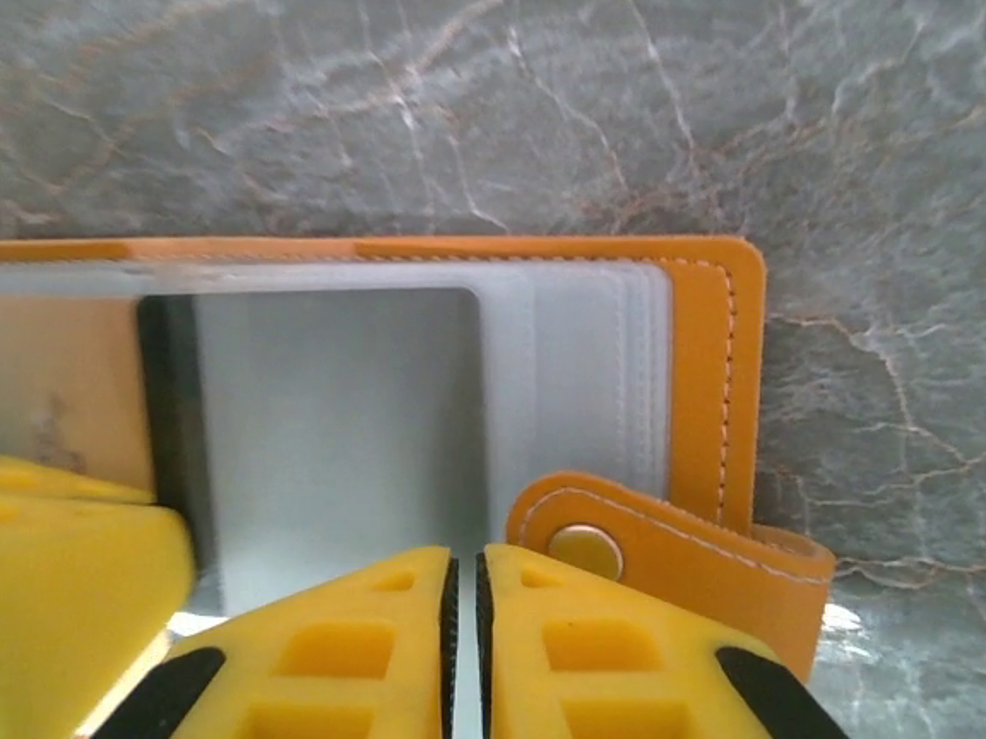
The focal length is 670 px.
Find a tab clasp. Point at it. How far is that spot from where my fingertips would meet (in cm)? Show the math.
Where the fingertips would meet: pixel (468, 574), depth ~ 9.3 cm
Tab clasp: pixel (673, 543), depth ~ 8.3 cm
Forward = object depth - fingertip depth = 8.3 - 9.3 = -1.0 cm
Right of the fingertips ~ 2.5 cm
Down from the fingertips ~ -0.8 cm
Total distance = sqrt(forward**2 + right**2 + down**2) = sqrt((-1.0)**2 + 2.5**2 + (-0.8)**2) = 2.8 cm
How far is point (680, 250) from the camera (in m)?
0.088
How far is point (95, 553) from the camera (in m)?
0.091
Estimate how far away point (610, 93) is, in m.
0.091
